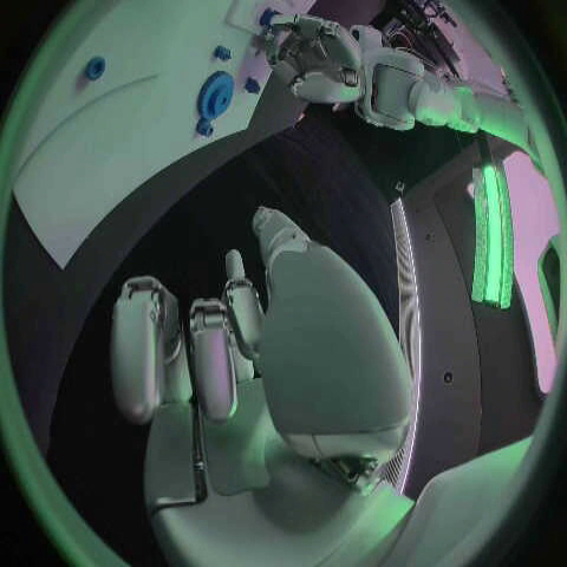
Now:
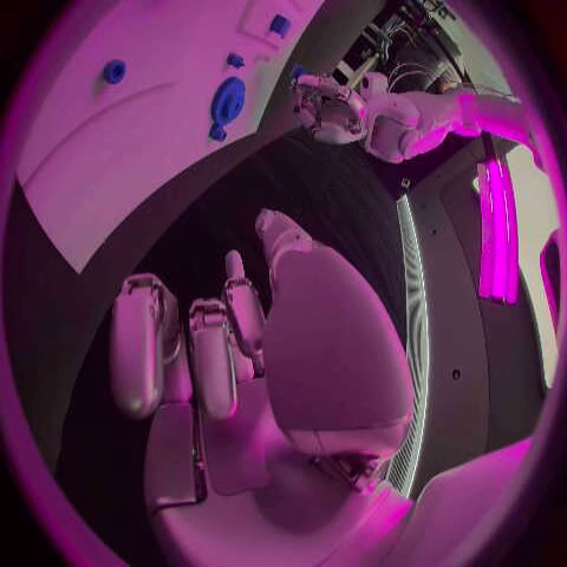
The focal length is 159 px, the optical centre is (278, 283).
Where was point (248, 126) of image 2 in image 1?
[238, 123]
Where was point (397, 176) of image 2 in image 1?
[391, 179]
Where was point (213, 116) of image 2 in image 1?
[200, 110]
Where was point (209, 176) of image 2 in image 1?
[197, 173]
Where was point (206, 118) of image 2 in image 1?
[192, 113]
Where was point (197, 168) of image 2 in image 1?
[184, 164]
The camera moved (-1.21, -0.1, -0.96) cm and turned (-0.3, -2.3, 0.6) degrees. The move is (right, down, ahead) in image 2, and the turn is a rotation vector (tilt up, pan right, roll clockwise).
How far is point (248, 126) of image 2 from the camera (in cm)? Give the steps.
Match in image 1: (238, 123)
Lens distortion: too large to triangulate
Estimated depth ≈ 27.6 cm
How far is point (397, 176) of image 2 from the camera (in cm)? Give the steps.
Match in image 1: (391, 179)
Lens distortion: too large to triangulate
Estimated depth ≈ 193.5 cm
